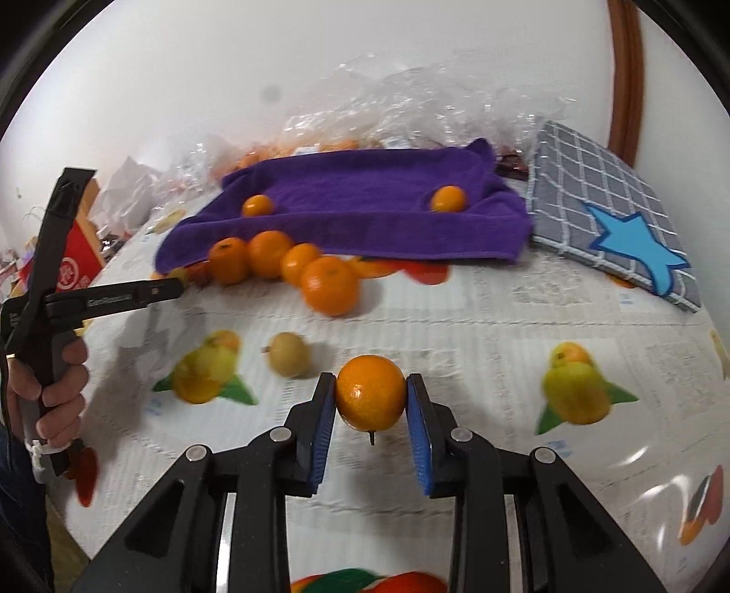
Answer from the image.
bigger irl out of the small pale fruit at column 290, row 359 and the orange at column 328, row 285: the orange
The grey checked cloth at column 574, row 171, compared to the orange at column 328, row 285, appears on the right side in the image.
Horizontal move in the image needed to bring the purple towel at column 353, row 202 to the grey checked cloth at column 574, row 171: right.
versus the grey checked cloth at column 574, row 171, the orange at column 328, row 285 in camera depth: closer
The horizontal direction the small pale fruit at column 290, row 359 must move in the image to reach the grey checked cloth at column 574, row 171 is right.
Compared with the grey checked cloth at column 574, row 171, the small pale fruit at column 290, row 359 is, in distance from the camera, closer.
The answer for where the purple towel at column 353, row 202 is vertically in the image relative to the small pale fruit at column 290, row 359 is up.
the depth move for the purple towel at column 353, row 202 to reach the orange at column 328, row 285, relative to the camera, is closer
